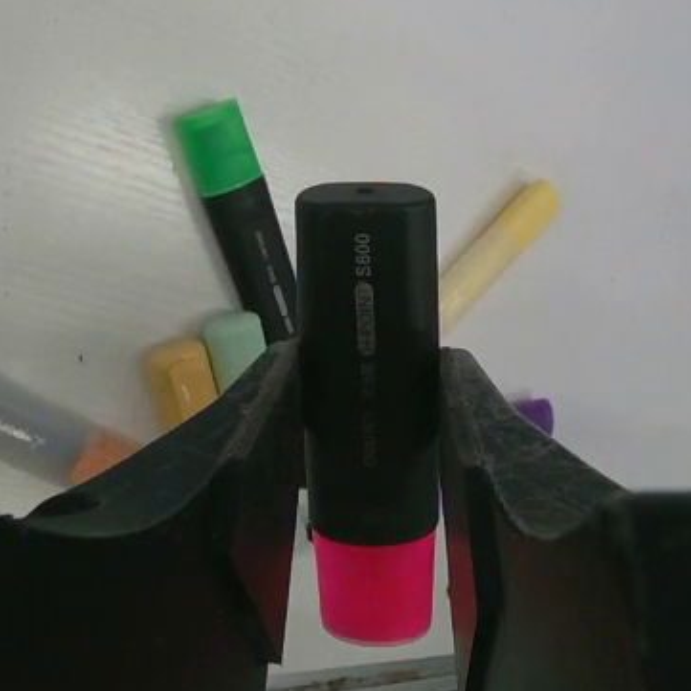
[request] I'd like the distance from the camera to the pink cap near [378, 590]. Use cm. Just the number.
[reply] 14.7
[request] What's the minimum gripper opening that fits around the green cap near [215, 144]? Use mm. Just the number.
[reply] 26
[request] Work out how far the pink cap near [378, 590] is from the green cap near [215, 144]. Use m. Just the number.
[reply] 0.191
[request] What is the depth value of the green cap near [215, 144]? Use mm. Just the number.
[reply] 285
